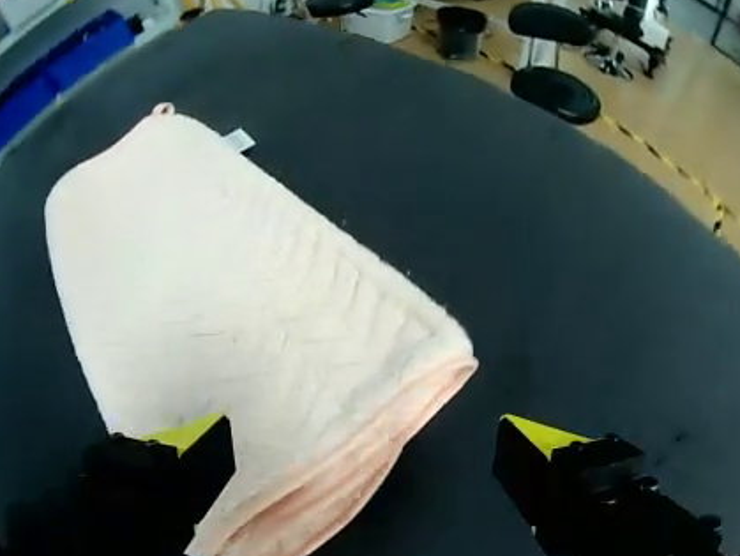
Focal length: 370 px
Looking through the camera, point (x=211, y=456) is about 9 cm away.
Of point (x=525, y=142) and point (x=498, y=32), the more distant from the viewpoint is point (x=498, y=32).
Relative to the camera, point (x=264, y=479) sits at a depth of 14 cm.
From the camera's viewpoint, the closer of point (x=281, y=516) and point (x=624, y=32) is point (x=281, y=516).
